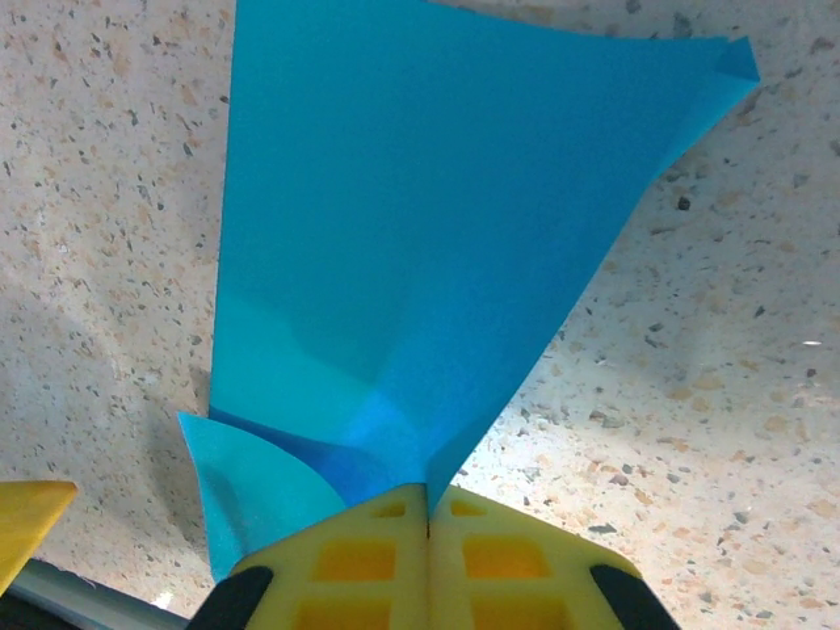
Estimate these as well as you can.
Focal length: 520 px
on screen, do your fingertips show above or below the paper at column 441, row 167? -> below
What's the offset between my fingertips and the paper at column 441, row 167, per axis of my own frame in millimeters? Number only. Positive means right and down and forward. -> (2, -56, 29)
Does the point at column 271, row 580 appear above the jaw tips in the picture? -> no
